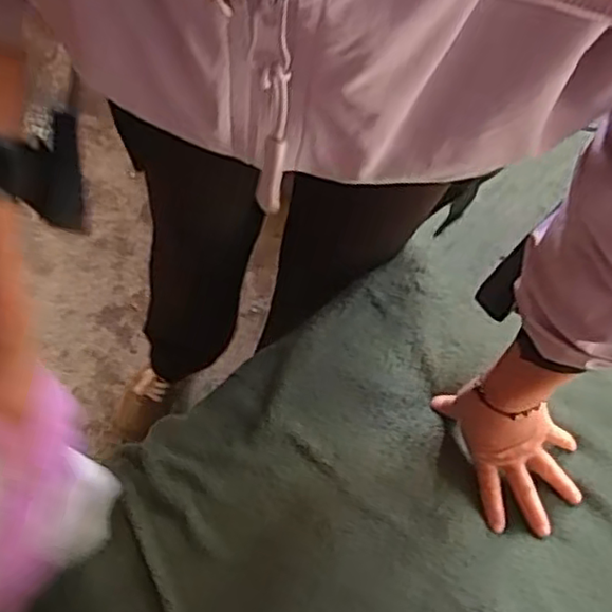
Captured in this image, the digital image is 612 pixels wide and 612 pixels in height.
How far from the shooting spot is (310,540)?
1.837ft

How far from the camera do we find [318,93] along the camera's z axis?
0.809 feet

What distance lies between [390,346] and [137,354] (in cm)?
66.7

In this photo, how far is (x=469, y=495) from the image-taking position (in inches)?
24.06

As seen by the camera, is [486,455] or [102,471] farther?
[486,455]

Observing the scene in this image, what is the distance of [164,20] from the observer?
0.236 meters

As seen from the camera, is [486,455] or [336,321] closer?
[486,455]

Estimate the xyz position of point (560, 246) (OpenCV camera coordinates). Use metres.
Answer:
(0.147, -0.026, 0.438)

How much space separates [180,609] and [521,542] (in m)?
0.314

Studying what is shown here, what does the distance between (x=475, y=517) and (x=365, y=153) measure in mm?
424

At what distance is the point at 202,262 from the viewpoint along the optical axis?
0.803 m

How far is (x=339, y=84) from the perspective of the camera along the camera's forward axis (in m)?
0.238

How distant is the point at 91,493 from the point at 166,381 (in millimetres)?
626

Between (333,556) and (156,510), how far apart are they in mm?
163

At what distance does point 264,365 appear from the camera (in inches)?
26.15

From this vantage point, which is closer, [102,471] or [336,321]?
[102,471]

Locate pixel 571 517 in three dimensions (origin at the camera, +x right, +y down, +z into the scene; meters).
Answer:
(0.239, 0.198, 0.613)

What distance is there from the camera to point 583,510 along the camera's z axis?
0.616 m

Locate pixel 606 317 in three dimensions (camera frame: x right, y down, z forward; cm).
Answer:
(16.6, 1.4, 40.9)

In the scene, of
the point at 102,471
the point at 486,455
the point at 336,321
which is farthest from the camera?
the point at 336,321

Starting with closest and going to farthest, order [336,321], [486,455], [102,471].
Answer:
[102,471], [486,455], [336,321]

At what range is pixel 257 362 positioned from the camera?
672 millimetres

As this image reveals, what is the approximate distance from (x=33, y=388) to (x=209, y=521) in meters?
0.202
